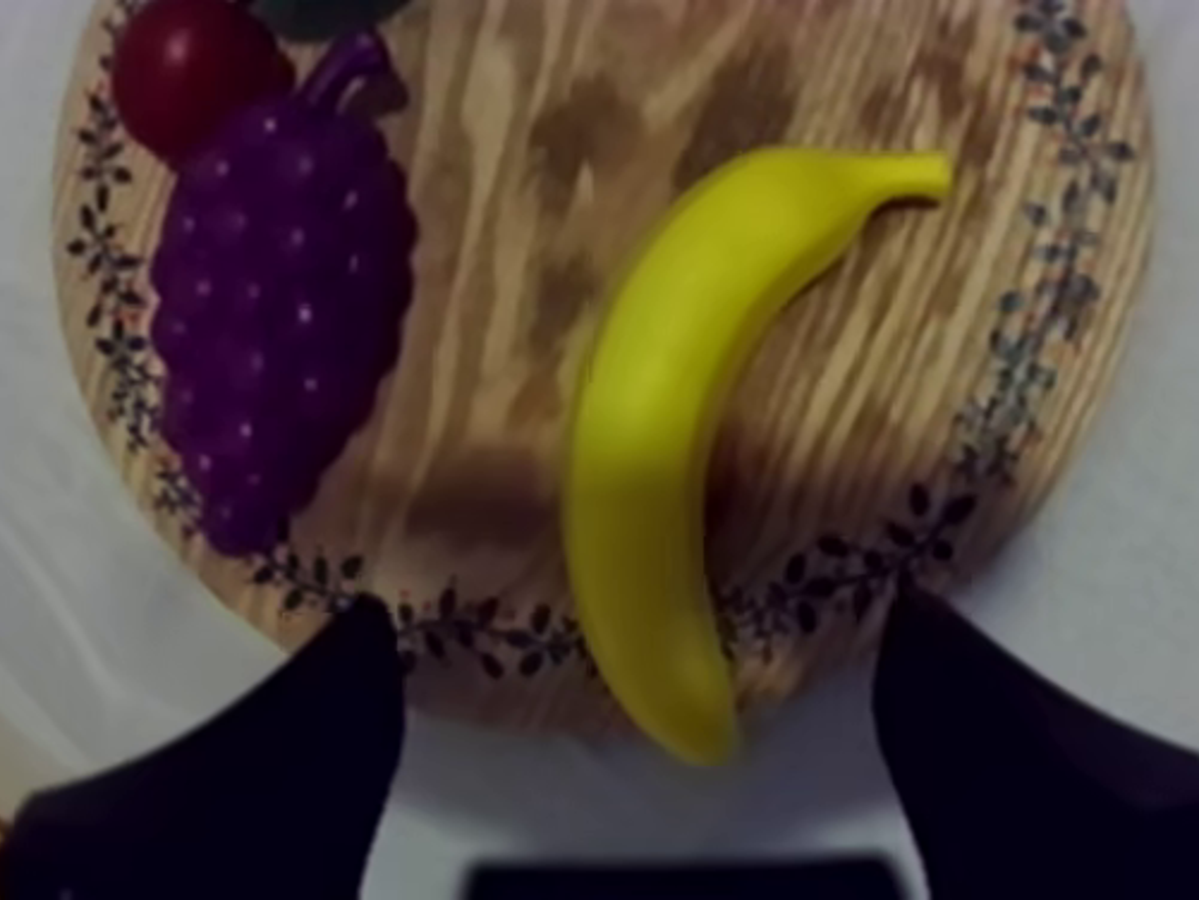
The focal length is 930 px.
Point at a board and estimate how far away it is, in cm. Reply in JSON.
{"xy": [920, 391], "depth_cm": 22.6}
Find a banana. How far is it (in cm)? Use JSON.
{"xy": [757, 228], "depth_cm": 21.2}
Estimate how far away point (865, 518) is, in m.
0.231
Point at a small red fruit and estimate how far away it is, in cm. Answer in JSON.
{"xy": [199, 61], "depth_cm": 22.0}
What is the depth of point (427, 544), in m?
0.253
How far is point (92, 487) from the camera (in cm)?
27.8
